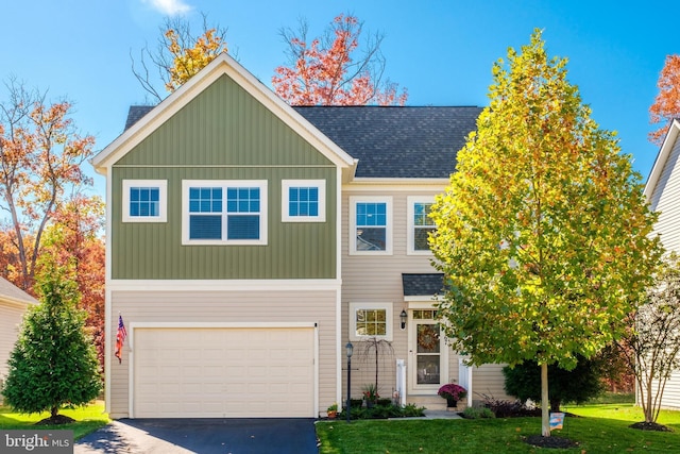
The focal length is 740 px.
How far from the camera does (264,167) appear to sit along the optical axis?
55.0 ft

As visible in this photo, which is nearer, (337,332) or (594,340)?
(594,340)

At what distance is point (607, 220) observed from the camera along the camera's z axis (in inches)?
477

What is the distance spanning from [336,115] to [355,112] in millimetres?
591

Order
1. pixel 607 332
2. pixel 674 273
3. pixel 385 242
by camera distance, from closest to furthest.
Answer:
pixel 607 332 < pixel 674 273 < pixel 385 242

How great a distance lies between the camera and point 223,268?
16578 mm

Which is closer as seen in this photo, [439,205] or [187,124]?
[439,205]

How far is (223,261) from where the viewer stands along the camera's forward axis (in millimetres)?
16594

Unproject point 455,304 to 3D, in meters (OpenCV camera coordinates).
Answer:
(1.99, 1.34, 12.84)

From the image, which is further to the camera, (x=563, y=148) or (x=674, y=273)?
(x=674, y=273)

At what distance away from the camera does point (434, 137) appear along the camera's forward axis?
66.6ft

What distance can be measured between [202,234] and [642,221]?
9.16 m

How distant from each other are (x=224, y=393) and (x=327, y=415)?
2349 mm

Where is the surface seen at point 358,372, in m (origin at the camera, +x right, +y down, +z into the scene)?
(0.45, 3.53, 18.05)

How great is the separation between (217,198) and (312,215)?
7.15ft

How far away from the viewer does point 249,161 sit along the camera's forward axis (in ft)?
55.1

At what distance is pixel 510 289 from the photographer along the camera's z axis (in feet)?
39.7

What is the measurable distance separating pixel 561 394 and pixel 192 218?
354 inches

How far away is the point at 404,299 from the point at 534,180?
6519 mm

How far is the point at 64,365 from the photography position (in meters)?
15.5

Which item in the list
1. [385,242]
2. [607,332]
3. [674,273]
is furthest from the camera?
[385,242]

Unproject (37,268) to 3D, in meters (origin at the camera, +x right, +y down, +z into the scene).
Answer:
(-13.06, 1.79, 32.12)

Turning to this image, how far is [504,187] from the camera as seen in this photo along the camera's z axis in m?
12.4
